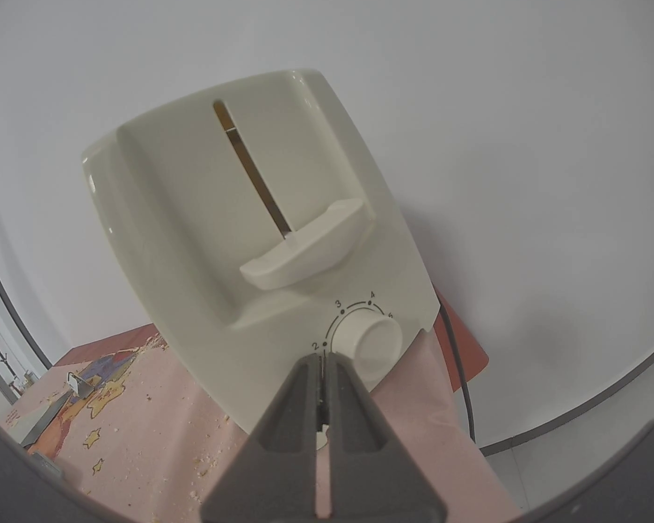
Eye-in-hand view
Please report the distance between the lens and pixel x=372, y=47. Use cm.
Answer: The camera is 19.0 cm from pixel x=372, y=47.
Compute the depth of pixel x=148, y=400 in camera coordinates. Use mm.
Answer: It's 194 mm away.
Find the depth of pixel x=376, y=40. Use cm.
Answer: About 18.6 cm from the camera.
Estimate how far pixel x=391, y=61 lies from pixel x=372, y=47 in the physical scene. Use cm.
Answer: 2.6 cm or so.
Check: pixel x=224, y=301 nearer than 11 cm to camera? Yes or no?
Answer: Yes
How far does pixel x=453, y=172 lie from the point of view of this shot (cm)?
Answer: I'd estimate 24.0 cm.
